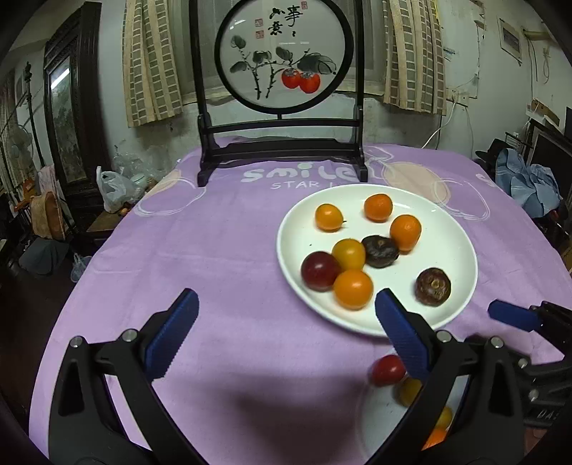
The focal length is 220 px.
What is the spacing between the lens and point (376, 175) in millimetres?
434

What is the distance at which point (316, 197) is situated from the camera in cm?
32.6

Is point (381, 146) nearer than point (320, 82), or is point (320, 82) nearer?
point (320, 82)

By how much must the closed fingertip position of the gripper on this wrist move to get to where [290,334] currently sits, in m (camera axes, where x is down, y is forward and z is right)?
(0.066, 0.059, 0.004)

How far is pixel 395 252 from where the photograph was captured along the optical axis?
0.229 metres

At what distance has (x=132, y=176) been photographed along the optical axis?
1.086m

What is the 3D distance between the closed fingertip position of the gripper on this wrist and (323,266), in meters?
0.084

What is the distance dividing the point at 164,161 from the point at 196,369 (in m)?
1.279

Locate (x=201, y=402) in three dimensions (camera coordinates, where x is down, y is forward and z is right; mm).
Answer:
(150, 133, -72)

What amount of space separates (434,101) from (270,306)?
42.35 inches

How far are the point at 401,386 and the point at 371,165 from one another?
453mm

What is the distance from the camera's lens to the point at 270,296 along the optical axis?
22.4 centimetres

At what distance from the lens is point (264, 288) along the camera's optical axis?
0.766 ft

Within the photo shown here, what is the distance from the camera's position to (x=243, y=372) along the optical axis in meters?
0.160

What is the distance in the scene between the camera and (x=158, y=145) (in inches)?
42.09

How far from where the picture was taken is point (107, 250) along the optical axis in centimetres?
26.4

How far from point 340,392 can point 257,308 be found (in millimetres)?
117

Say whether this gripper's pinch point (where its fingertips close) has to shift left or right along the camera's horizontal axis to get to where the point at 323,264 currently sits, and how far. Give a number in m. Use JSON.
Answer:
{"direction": "right", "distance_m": 0.036}

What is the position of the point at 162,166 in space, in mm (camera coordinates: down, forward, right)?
(-367, 1147, -746)

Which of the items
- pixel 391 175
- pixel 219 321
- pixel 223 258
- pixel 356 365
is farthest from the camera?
pixel 391 175

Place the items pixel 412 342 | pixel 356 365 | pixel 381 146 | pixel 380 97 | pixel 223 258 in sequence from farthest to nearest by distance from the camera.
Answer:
pixel 380 97 > pixel 381 146 > pixel 223 258 > pixel 356 365 > pixel 412 342

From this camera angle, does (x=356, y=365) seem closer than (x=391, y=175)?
Yes

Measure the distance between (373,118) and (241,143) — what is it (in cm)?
81.2

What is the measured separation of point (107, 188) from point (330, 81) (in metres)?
1.075

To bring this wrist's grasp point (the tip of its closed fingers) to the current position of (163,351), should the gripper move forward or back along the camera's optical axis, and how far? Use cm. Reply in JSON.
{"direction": "back", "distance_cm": 6.4}

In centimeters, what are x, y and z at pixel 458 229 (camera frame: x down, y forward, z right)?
(0.4, 23.8, 24.1)
